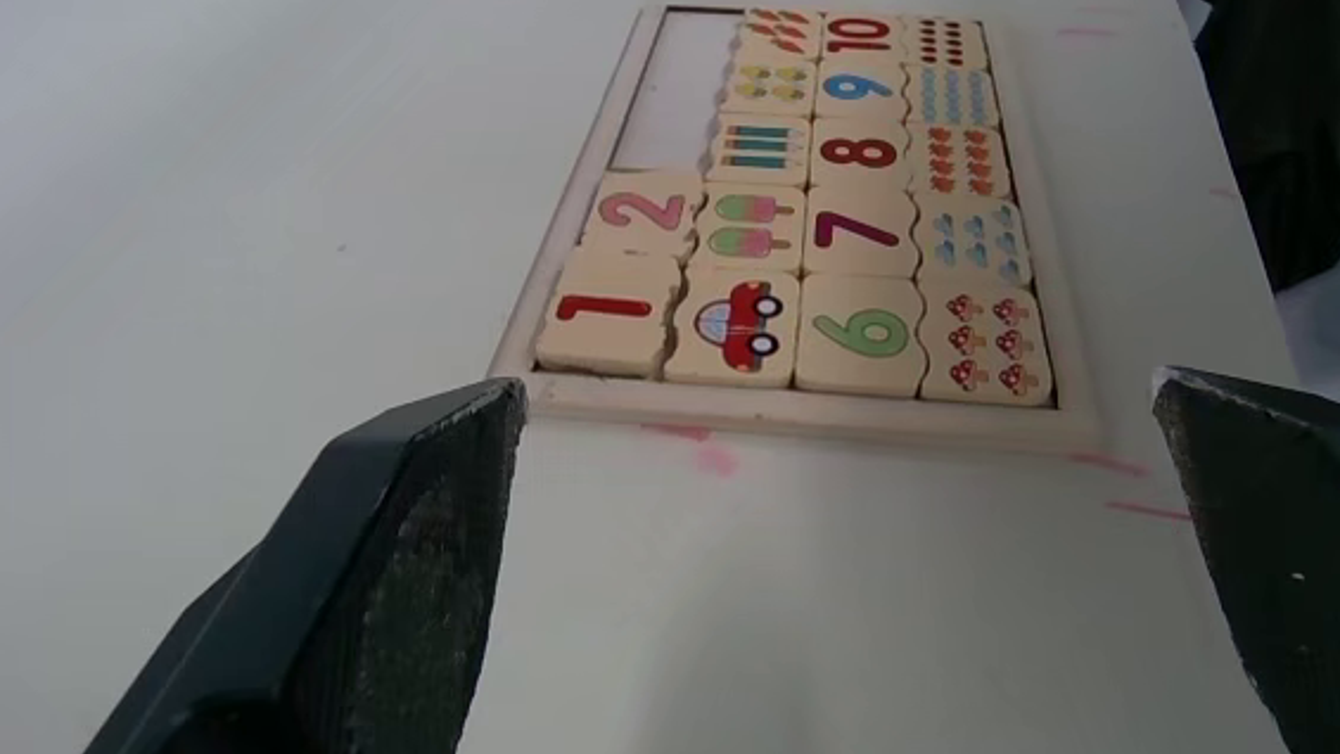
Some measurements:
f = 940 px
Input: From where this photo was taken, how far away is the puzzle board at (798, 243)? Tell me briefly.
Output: The puzzle board at (798, 243) sits about 23.9 cm away.
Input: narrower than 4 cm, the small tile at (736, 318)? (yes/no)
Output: Yes.
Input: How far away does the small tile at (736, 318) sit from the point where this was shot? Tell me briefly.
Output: Maybe 21.7 cm.
